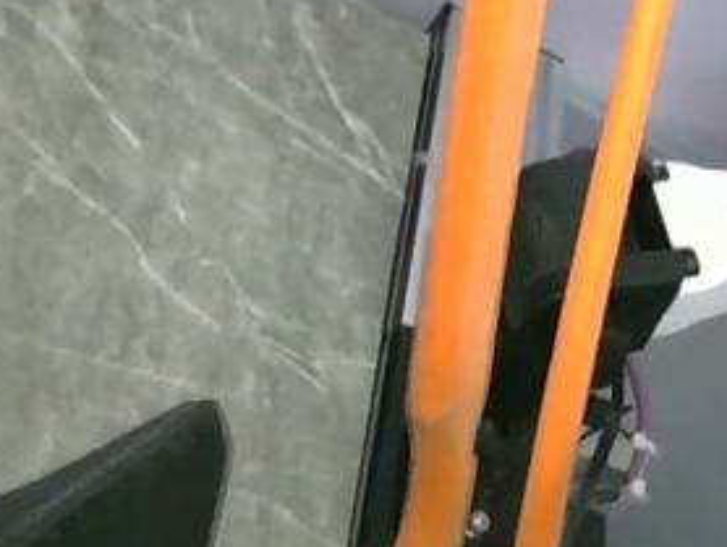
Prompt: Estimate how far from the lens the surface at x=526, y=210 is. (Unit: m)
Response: The depth is 0.417 m.

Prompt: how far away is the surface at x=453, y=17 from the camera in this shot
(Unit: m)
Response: That's 0.690 m.

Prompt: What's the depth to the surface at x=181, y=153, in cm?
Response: I'd estimate 53.0 cm.

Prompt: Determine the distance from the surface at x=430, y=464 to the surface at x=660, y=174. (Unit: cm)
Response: About 35.5 cm, straight-line.

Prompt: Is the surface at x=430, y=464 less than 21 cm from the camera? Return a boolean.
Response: True

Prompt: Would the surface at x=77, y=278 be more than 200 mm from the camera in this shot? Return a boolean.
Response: True

